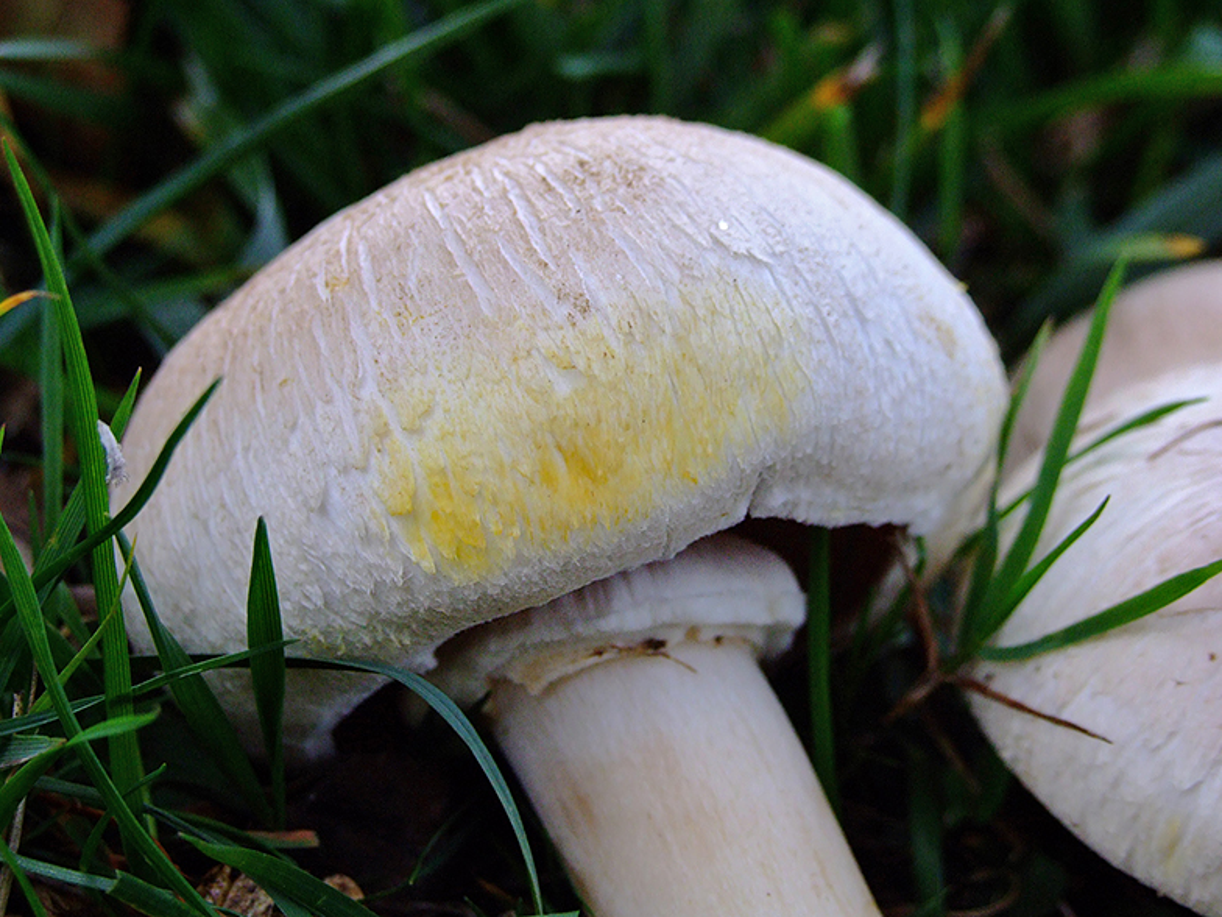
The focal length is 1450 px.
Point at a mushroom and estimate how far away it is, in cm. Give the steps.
Location: (575, 460)
Opposite edges: (120, 485), (993, 442)
Apparent size = √((993 − 120)² + (485 − 442)²) = 874 px
Real size ≈ 8.3 cm
Distance = focal length × real size ÷ apparent size = 1450 × 8.3 ÷ 874 = 13.8 cm
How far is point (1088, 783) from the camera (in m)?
0.146
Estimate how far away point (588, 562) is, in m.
0.130
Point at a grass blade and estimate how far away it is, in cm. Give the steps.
Location: (1054, 456)
Opposite edges: (985, 637), (1123, 262)
Apparent size = √((1123 − 985)² + (637 − 262)²) = 400 px
Real size ≈ 4.4 cm
Distance = focal length × real size ÷ apparent size = 1450 × 4.4 ÷ 400 = 16.0 cm
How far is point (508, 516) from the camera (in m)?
0.128
